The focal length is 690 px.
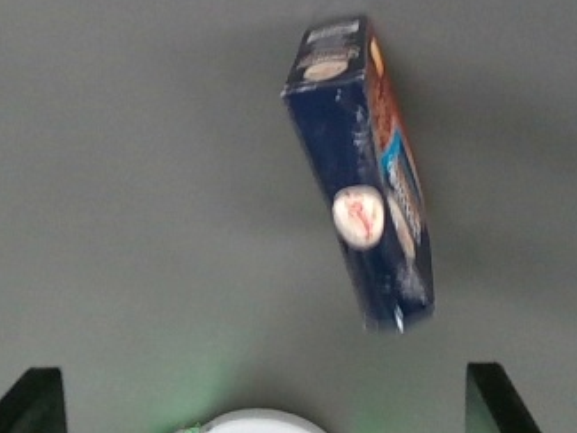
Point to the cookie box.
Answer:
[363,173]

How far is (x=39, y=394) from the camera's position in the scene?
0.143 m

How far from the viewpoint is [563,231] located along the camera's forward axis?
46.8 centimetres

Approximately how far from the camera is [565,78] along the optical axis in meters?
0.408

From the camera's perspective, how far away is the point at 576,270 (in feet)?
1.585
